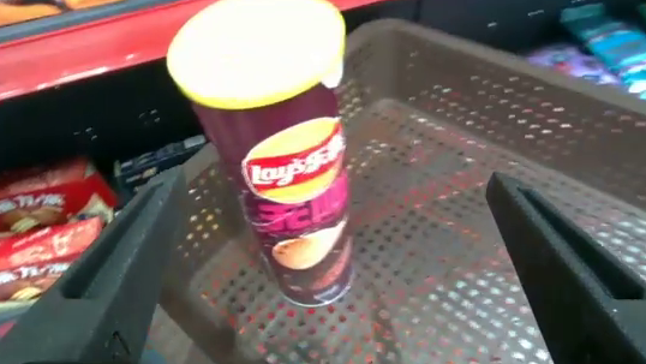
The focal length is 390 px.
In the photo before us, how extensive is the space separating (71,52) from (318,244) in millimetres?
287

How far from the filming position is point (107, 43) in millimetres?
346

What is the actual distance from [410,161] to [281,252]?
0.690 feet

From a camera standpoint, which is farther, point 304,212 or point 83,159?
point 83,159

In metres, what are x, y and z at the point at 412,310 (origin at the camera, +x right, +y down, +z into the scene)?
(0.072, 0.103, 0.311)

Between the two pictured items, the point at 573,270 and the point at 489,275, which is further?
the point at 489,275

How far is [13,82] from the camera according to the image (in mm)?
330

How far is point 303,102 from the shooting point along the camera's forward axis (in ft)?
0.502

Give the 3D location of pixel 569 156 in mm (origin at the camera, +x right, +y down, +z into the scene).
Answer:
(223, -22, 356)

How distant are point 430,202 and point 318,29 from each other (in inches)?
9.90

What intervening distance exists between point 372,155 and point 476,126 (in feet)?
0.358

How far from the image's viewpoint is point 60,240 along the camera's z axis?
0.541 m

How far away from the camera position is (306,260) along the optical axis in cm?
24.9

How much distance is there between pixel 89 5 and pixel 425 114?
13.43 inches

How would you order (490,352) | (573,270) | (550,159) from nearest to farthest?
(573,270)
(490,352)
(550,159)

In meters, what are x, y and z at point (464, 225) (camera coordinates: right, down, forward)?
(0.128, 0.040, 0.357)

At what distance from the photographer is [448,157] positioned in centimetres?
40.4

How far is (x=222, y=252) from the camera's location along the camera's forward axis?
341mm

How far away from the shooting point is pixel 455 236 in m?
0.351

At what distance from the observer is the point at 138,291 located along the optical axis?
0.087 metres

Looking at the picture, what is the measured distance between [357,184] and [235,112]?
25.5 centimetres

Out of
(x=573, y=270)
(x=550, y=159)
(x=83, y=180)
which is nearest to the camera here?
(x=573, y=270)

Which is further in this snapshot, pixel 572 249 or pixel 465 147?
pixel 465 147
